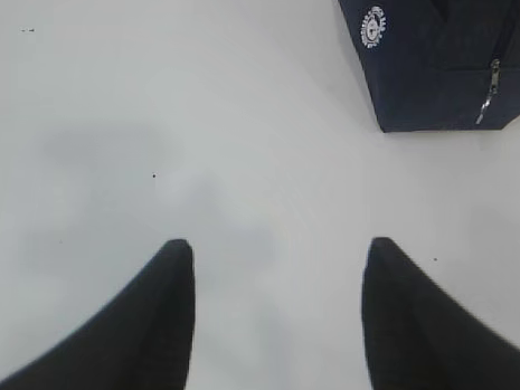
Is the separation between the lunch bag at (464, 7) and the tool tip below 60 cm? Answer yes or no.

Yes

